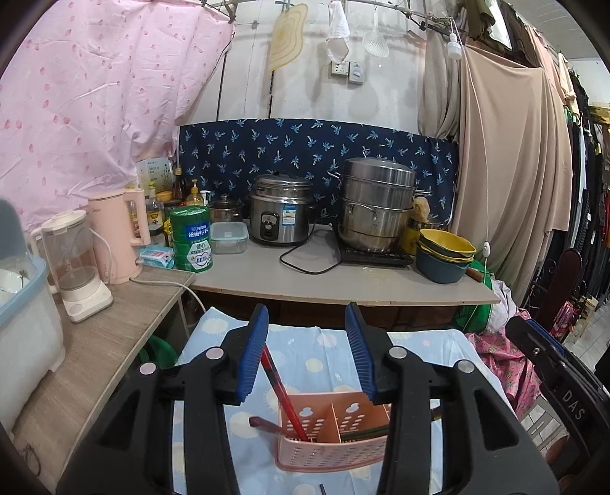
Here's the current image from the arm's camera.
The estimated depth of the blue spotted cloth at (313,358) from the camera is 43 cm.
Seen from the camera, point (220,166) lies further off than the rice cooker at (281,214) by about 23 cm.
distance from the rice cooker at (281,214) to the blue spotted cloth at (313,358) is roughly 54 cm
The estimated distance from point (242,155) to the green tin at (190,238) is 60 cm.
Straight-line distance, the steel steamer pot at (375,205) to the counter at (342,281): 27 cm.
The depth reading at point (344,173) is 81 cm.
